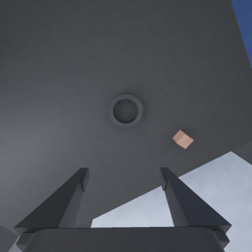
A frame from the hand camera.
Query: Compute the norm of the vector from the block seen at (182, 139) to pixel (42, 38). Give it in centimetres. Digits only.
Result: 48.4
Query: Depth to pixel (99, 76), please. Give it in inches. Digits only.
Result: 13.4
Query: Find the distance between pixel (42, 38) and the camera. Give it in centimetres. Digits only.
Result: 30.9
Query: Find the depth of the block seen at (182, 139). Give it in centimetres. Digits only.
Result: 36.9
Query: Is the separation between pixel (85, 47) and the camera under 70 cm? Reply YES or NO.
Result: YES
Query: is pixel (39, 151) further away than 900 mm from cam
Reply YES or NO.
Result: NO
